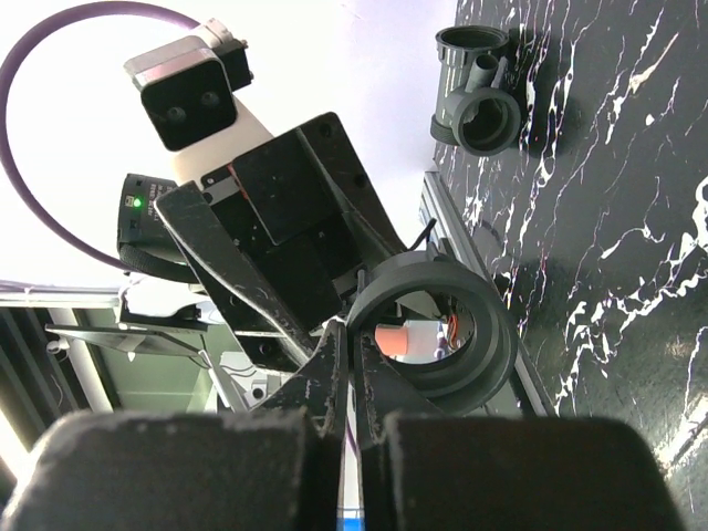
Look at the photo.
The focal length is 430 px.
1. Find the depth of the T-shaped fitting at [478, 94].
0.370 m
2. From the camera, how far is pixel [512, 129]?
0.383 m
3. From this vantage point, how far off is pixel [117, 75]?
0.651 m
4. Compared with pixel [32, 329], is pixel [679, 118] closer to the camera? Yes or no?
Yes
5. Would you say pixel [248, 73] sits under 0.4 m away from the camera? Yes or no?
Yes
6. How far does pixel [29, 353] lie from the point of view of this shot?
2.279 m
